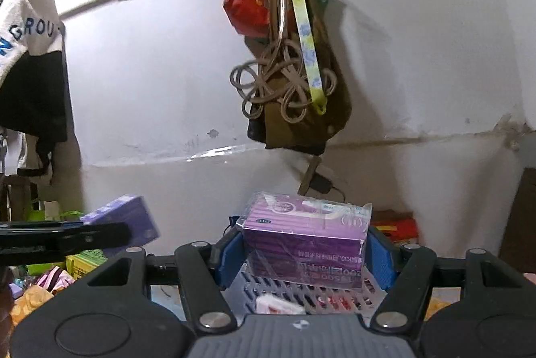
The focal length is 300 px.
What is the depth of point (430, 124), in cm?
99.1
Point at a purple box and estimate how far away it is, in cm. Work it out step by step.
Position in the image: (296, 239)
Opposite edges: (243, 232), (363, 247)
Size in pixels = sqrt((363 - 243)^2 + (247 - 232)^2) = 121 px
Real size ≈ 5.3 cm
Depth = focal length * real size / size in pixels = 300 * 5.3 / 121 = 13.1 cm
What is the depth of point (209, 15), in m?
0.972
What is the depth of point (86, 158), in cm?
99.2
